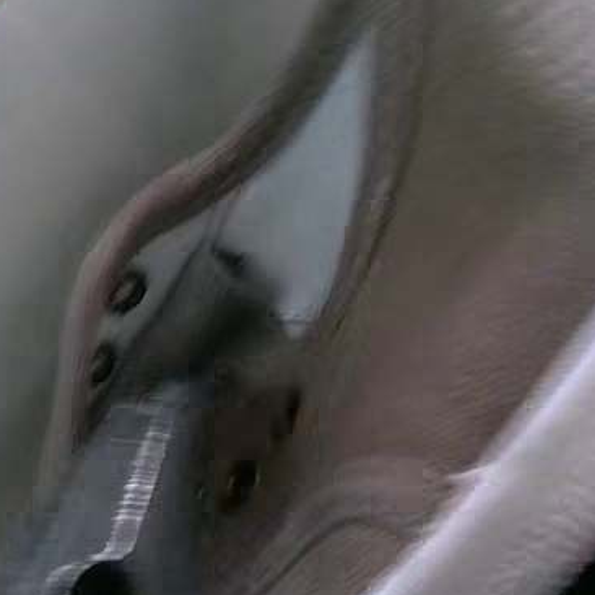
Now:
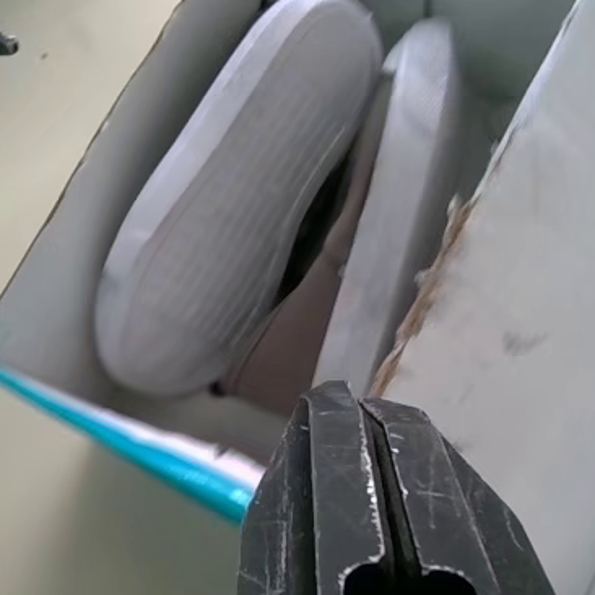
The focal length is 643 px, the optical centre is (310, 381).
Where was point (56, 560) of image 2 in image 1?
out of view
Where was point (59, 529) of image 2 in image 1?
out of view
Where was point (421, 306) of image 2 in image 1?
moved
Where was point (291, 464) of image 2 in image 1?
on the gripper
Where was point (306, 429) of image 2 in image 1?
on the gripper
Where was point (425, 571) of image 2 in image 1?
on the gripper
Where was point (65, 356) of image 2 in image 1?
out of view
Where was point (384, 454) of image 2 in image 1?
on the gripper
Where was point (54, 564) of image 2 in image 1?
out of view
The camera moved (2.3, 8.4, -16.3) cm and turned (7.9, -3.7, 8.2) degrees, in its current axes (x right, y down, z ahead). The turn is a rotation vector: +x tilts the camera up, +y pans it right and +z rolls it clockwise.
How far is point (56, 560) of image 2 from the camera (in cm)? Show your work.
In image 1: out of view, so can't triangulate
Depth ≈ 24.6 cm
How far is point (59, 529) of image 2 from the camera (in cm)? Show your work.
In image 1: out of view, so can't triangulate
Depth ≈ 24.9 cm
